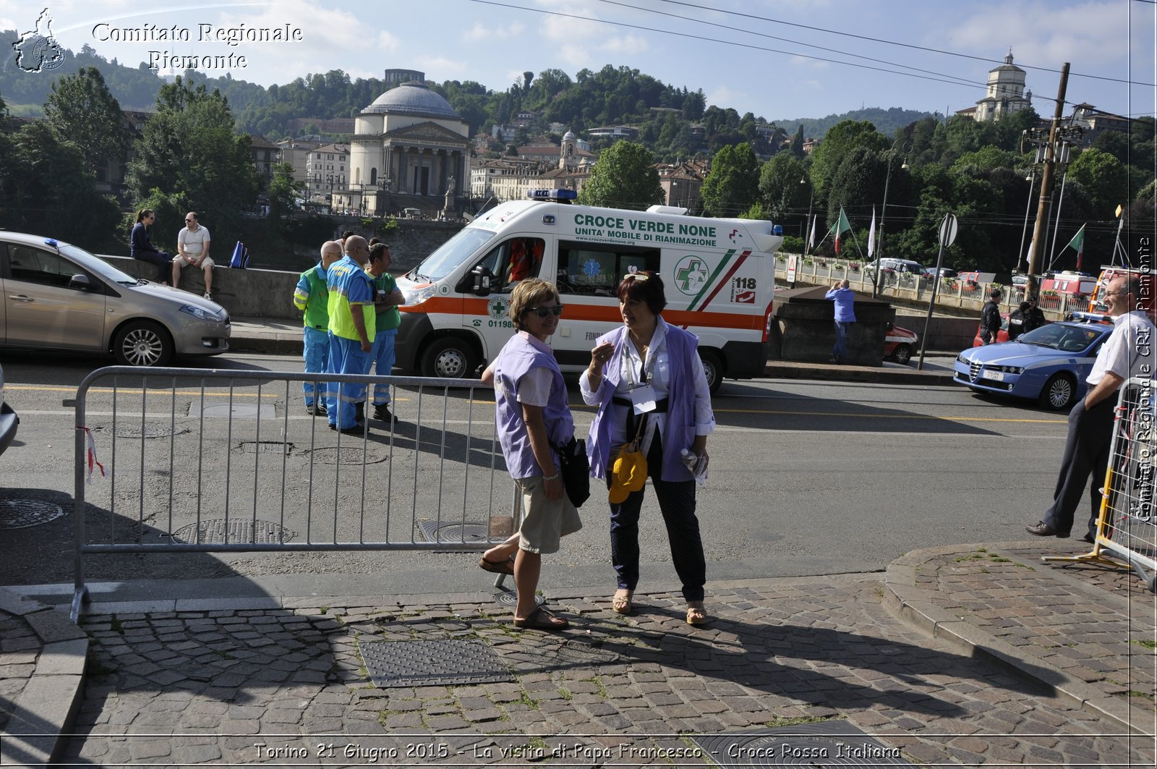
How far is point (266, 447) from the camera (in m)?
7.031
